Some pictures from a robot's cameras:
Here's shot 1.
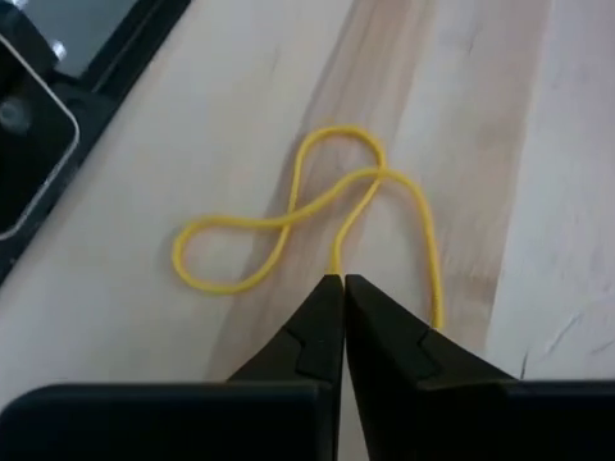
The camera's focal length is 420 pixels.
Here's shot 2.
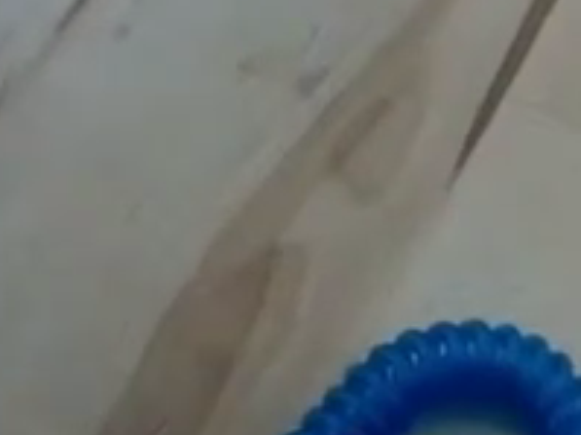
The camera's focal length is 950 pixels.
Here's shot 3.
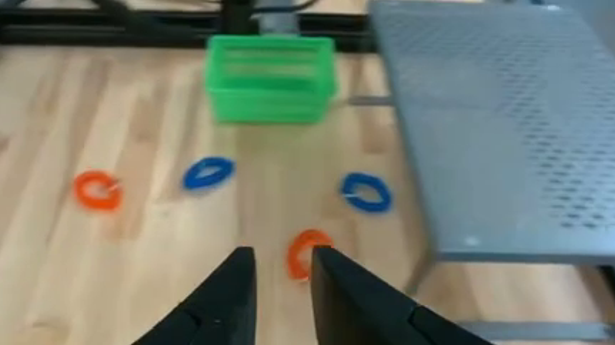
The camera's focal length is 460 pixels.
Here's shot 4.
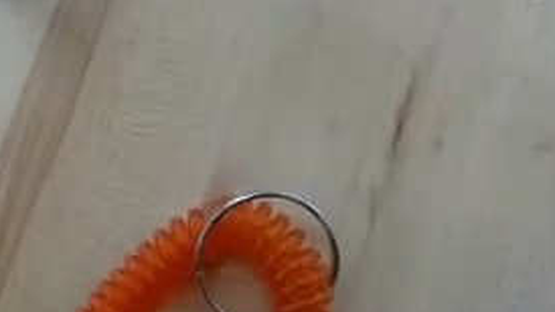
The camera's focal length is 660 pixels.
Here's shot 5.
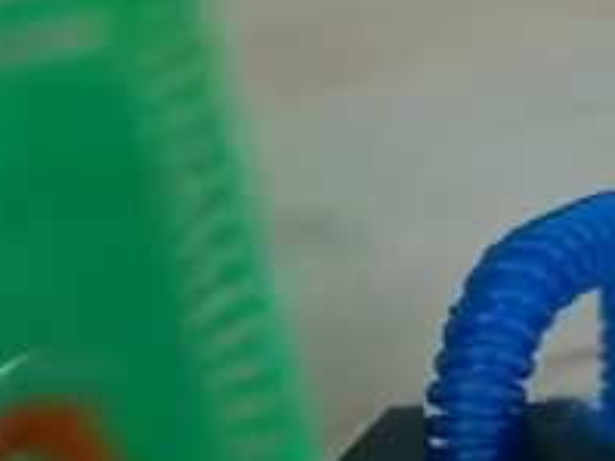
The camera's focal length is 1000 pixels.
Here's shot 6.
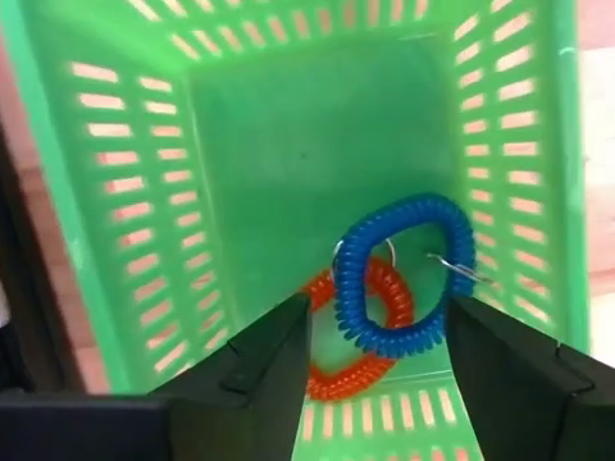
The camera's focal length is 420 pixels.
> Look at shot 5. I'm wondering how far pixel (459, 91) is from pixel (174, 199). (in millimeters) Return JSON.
{"result_mm": 72}
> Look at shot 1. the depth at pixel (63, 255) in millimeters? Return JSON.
{"result_mm": 131}
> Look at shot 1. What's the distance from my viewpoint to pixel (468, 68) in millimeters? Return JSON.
{"result_mm": 159}
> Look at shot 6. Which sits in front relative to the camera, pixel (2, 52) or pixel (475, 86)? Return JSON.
{"result": "pixel (475, 86)"}
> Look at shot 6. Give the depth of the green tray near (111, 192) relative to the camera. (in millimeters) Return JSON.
{"result_mm": 106}
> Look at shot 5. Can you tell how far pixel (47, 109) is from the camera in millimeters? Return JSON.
{"result_mm": 226}
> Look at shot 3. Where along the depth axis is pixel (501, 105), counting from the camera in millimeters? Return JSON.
{"result_mm": 417}
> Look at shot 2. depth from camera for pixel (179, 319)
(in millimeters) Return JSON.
{"result_mm": 118}
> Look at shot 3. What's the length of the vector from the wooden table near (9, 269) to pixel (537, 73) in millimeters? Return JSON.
{"result_mm": 524}
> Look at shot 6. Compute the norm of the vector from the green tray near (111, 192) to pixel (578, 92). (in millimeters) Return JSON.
{"result_mm": 106}
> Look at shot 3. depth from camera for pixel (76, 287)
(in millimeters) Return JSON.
{"result_mm": 401}
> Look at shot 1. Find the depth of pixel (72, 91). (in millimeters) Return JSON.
{"result_mm": 151}
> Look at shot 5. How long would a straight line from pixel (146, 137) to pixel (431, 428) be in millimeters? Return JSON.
{"result_mm": 143}
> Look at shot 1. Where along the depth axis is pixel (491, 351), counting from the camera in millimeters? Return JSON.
{"result_mm": 120}
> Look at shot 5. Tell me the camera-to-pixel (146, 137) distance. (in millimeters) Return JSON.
{"result_mm": 226}
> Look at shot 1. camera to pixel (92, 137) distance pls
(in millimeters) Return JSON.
{"result_mm": 145}
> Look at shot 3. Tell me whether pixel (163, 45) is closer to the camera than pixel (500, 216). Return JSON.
{"result": false}
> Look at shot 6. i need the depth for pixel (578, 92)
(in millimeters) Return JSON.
{"result_mm": 75}
